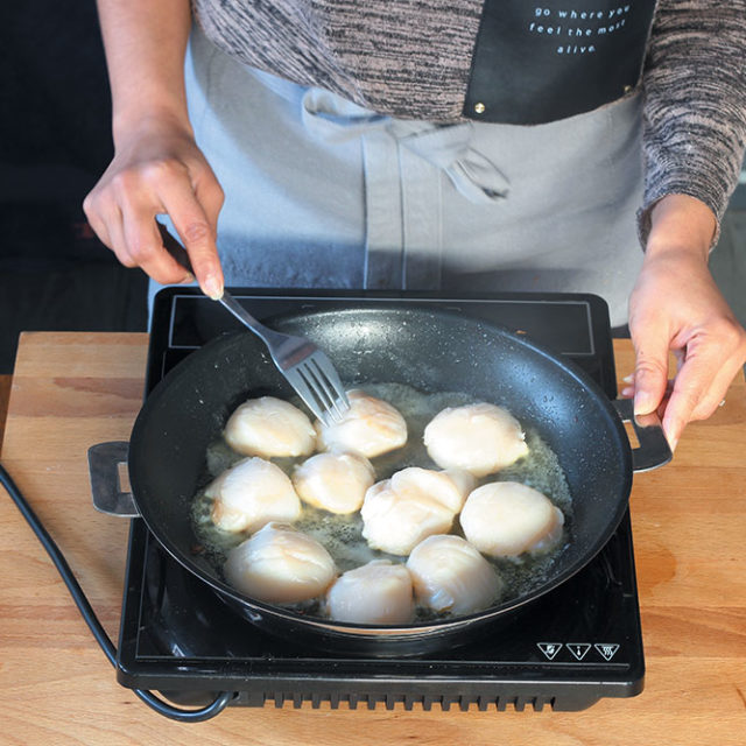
The real width of the portable induction cooktop located at (467, 675) is roughly 0.276 m.
When the black frying pan located at (422, 370) and the portable induction cooktop located at (467, 675) are compared by distance to the camera, the closer is the portable induction cooktop.
The depth of the metal fork located at (284, 353) is 0.881 m.
